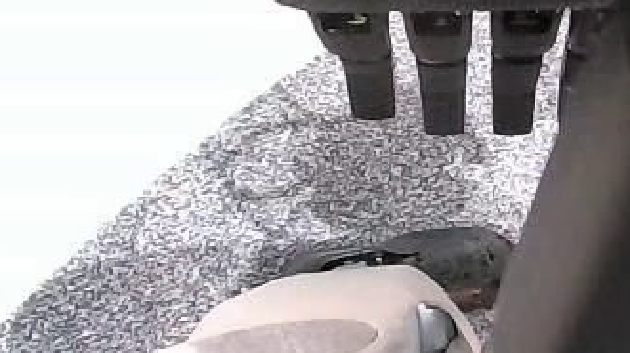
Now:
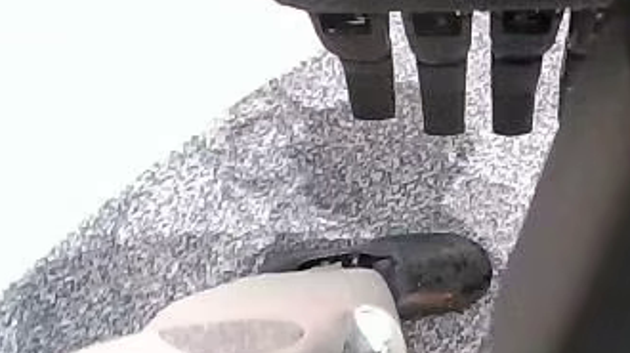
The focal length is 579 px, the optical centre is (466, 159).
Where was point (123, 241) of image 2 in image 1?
[141, 247]
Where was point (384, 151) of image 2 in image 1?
[403, 145]
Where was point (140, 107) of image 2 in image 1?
[153, 111]
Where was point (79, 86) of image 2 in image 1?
[91, 92]
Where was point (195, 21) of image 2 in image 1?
[205, 21]
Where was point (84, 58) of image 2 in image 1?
[95, 63]
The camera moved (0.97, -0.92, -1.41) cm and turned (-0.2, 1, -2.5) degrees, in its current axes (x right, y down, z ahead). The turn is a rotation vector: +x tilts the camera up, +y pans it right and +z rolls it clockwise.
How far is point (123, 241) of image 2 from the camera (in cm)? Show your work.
Match in image 1: (141, 247)
Lens distortion: small
Without the rotation = (141, 247) rotated by (0.2, -1, 2.5) degrees = (124, 231)
Disparity in y = 231 - 241 = -10 px
Pixels from centre = 231 - 159 = 72 px
Depth = (focal length · move down - pixels from centre · move ahead) / disparity = (579 · (-0.92) - 72 · (-1.41)) / (-10) = (-532.68 - (-101.52)) / (-10) = -431.16 / (-10) = 43.1 cm
